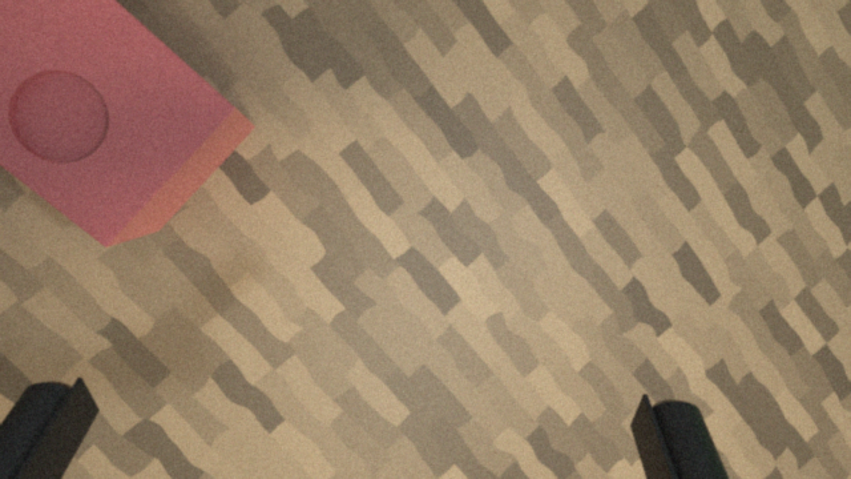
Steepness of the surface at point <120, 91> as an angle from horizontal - 0 deg
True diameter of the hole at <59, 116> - 2.9cm
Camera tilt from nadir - 13 deg
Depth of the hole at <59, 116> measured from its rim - 0.5cm
